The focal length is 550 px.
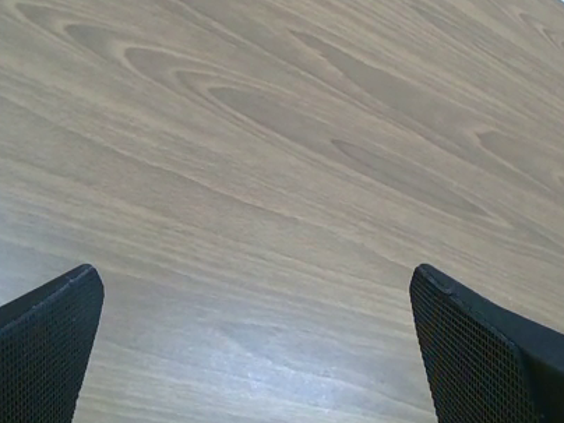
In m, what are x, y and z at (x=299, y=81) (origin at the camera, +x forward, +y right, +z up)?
(0.391, 0.012, 0.093)

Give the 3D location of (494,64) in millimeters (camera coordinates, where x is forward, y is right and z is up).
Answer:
(514, 200, 138)

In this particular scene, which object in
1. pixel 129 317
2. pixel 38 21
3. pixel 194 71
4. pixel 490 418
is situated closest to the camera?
pixel 490 418

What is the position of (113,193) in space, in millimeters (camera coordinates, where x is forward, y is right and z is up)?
(303, -94, 10)

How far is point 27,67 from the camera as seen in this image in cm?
29.8

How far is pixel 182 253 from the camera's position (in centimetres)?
31.2

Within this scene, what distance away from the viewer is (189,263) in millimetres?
313

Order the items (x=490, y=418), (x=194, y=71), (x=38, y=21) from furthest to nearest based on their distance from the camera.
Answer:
(x=194, y=71)
(x=38, y=21)
(x=490, y=418)

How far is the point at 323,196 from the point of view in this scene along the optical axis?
1.223ft

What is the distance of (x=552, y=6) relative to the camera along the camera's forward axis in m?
0.597

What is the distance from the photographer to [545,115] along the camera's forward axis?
53.2cm

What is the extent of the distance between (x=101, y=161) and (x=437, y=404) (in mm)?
235

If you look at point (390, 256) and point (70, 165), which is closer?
point (70, 165)

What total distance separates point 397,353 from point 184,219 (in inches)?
6.63

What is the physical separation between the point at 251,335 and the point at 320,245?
78 millimetres

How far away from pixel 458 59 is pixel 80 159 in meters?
0.346

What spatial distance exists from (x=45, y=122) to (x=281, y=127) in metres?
0.150

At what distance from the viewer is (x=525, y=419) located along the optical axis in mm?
84

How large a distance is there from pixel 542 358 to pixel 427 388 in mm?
309

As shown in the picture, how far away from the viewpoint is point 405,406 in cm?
35.9

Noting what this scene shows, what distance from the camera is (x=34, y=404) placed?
4.30 inches

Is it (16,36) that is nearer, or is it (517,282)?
(16,36)

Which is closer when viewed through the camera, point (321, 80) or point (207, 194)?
point (207, 194)
